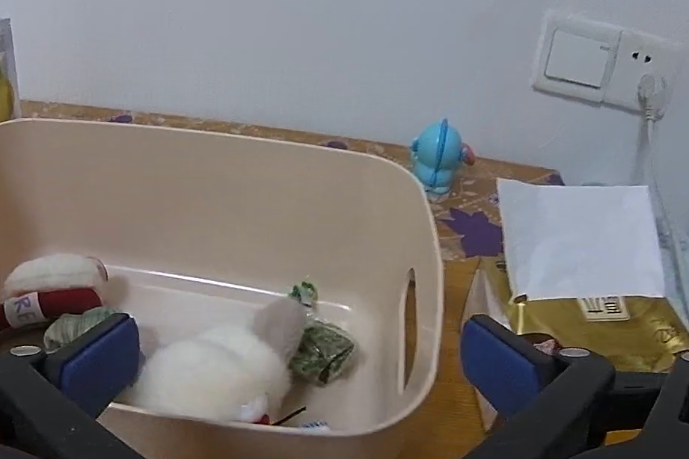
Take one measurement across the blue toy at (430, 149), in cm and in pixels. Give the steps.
True size ≈ 4.9 cm
Edge pixels: (418, 136), (453, 174)
Size in the image = √((453 − 418)² + (174 − 136)²) = 52 px
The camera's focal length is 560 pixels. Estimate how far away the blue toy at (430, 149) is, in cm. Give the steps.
Depth = focal length × true size / size in the image = 560 × 4.9 / 52 = 52.8 cm
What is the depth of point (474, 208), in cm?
51.3
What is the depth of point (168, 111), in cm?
64.1
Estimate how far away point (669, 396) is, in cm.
6.9
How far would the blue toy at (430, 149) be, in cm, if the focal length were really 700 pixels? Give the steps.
Depth = focal length × true size / size in the image = 700 × 4.9 / 52 = 66.0 cm
